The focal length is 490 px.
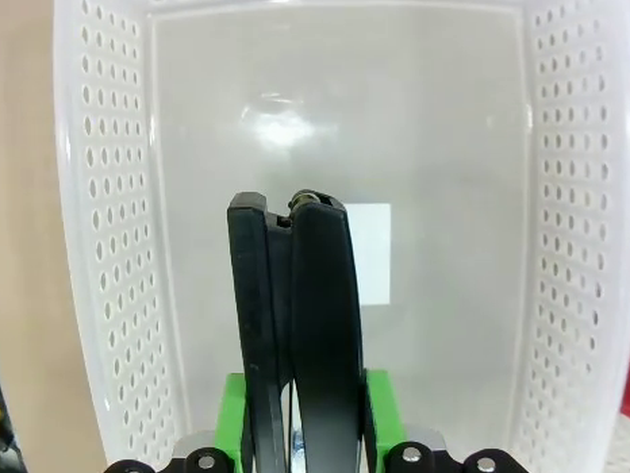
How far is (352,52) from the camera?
221 mm

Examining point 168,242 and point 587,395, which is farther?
point 168,242

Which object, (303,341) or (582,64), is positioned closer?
(303,341)

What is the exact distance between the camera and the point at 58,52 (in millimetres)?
150

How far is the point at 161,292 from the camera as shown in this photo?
23.6 centimetres

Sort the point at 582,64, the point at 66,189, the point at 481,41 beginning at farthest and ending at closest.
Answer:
1. the point at 481,41
2. the point at 582,64
3. the point at 66,189

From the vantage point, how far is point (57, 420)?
25.5 cm

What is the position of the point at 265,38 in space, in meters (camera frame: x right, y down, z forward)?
(-0.023, -0.094, 0.220)

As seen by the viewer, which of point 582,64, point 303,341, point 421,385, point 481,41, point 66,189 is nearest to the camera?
point 303,341

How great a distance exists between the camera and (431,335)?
243 millimetres

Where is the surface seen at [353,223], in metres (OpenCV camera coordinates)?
(0.018, -0.006, 0.235)

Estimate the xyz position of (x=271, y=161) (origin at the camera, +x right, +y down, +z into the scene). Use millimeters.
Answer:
(-21, -36, 230)

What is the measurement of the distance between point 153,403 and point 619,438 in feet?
0.928

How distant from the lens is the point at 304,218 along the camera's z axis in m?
0.123

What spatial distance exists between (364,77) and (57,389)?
0.792ft

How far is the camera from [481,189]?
0.232 meters

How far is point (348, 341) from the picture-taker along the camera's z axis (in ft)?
0.426

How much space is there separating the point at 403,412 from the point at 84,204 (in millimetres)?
190

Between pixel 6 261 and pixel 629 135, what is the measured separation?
0.309 metres

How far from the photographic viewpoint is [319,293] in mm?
127

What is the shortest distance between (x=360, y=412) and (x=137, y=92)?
0.169 m

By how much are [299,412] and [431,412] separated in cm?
14.0

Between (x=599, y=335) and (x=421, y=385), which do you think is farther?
(x=421, y=385)
